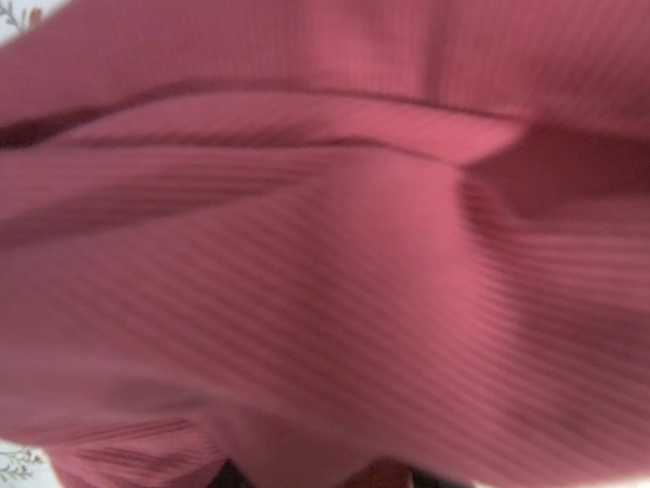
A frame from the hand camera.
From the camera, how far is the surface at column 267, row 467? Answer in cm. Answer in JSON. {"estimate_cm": 6.6}
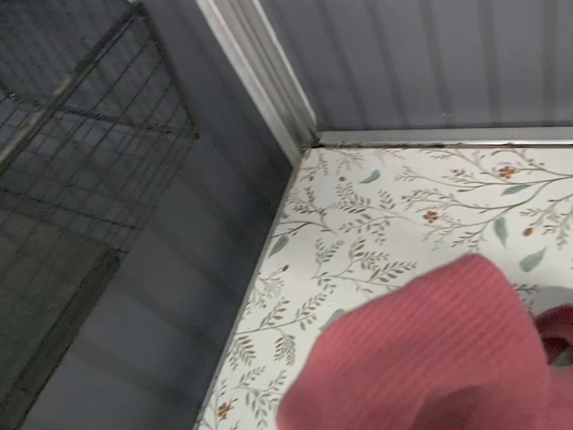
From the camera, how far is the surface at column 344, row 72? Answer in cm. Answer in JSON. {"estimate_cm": 52.1}
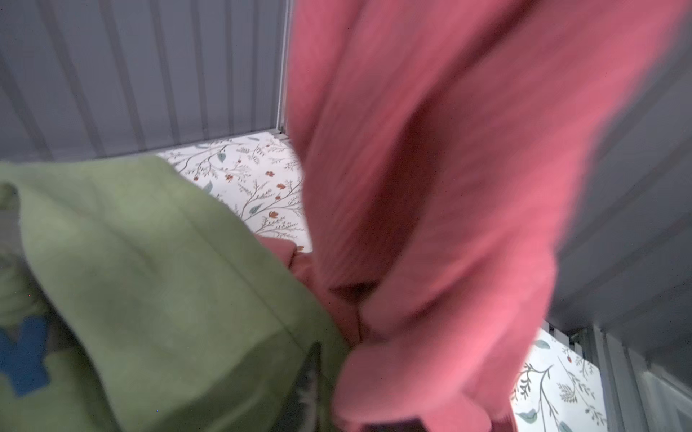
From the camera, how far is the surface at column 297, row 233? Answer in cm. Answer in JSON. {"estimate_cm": 36.7}
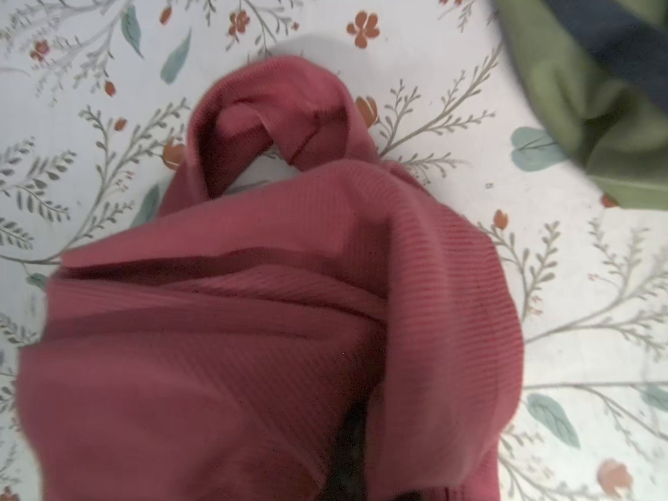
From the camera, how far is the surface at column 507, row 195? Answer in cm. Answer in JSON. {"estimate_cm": 13.6}
